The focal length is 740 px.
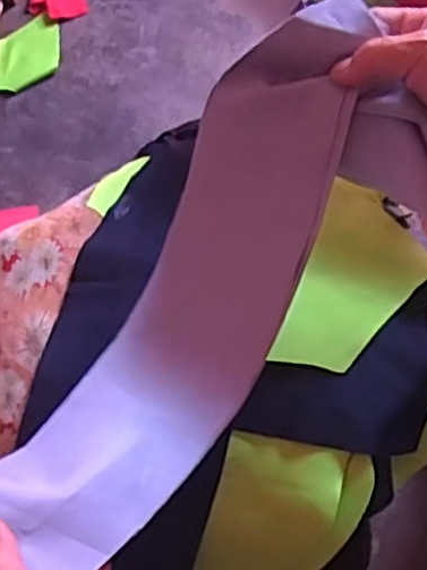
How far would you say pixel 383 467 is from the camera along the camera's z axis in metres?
0.482

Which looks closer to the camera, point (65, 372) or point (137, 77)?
point (65, 372)

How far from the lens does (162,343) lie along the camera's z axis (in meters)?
0.445

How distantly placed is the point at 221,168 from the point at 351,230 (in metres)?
0.121

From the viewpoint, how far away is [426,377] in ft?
1.588

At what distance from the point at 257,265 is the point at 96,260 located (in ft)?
0.436

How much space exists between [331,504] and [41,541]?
0.678 feet

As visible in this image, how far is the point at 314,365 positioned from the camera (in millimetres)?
473

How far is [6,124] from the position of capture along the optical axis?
0.999 metres

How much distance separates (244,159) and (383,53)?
99 millimetres

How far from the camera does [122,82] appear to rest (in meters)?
1.029

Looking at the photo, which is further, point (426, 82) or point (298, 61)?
point (298, 61)

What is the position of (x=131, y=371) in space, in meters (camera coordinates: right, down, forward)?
(-0.048, 0.051, 0.438)

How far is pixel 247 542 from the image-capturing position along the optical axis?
47.0 centimetres

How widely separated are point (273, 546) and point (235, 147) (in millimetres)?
249

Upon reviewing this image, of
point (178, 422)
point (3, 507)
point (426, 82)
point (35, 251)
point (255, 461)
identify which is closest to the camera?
point (3, 507)

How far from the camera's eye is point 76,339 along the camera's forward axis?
493mm

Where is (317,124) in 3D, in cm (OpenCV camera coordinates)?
(5.8, -9.0, 41.8)

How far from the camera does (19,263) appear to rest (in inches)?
21.13

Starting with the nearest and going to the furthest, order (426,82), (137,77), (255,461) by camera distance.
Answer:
(426,82)
(255,461)
(137,77)

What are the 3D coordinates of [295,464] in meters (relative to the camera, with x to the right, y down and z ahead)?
(0.050, 0.111, 0.466)

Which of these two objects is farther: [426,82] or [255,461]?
[255,461]

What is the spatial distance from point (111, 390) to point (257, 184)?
0.485 feet
